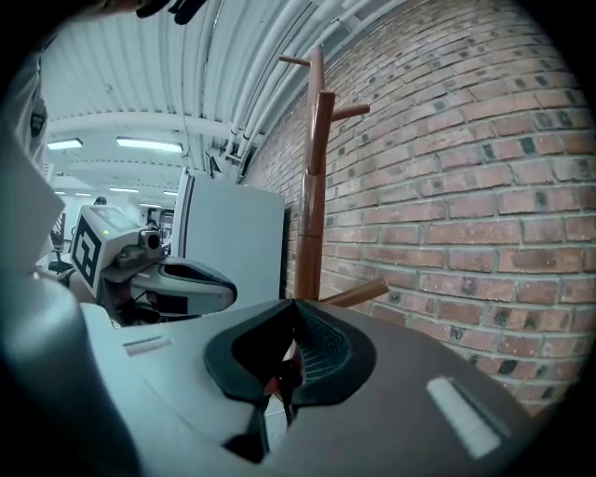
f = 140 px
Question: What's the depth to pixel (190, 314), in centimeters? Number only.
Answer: 10

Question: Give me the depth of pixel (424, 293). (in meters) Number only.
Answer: 0.26

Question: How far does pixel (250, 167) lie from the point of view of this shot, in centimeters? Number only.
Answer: 222

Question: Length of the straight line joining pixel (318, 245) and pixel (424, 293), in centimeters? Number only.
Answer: 33

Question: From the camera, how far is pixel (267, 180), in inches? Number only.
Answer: 52

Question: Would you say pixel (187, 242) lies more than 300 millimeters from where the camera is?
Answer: Yes.

